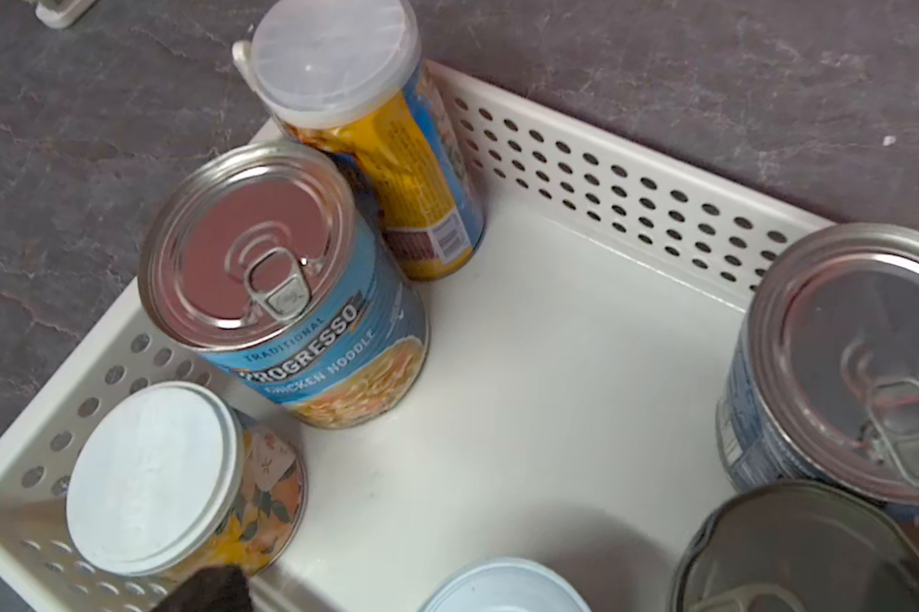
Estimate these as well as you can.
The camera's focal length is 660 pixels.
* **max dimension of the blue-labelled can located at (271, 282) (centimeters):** 13
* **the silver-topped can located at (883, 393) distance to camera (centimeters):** 21
